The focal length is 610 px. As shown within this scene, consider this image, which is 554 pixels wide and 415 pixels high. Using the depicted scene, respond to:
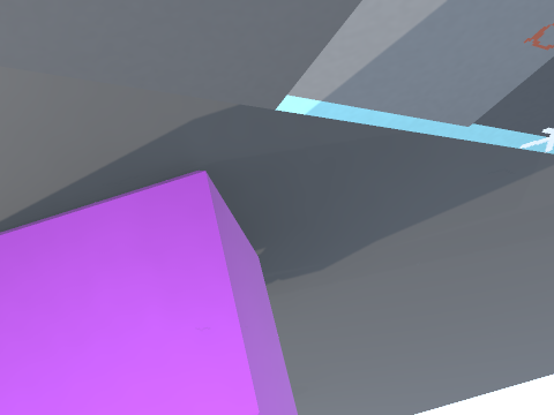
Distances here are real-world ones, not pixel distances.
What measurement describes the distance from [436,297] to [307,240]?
2.97 inches

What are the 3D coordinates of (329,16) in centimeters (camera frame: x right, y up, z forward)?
(0.4, 1.3, 4.2)

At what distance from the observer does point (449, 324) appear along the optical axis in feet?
0.698

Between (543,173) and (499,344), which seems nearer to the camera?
(543,173)

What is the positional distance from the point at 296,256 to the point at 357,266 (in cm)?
2.0

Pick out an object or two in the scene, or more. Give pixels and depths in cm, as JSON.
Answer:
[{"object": "cube", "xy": [127, 311], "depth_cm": 7.7}]

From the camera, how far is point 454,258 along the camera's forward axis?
0.149 meters

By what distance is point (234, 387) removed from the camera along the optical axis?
2.78 inches

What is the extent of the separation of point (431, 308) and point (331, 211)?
0.092 metres

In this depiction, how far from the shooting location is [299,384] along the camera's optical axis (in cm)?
24.4

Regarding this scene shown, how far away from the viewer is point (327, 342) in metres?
0.194

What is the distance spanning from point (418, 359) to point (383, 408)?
13.9 cm

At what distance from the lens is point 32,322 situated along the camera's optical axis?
7.9 cm

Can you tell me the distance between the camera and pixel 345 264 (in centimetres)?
13.4

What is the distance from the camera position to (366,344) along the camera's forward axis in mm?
209

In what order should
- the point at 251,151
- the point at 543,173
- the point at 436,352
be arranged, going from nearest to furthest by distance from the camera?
the point at 251,151, the point at 543,173, the point at 436,352

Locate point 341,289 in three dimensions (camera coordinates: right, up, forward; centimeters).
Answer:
(1.6, -2.0, 14.9)

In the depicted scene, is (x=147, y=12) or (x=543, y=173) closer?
(x=147, y=12)
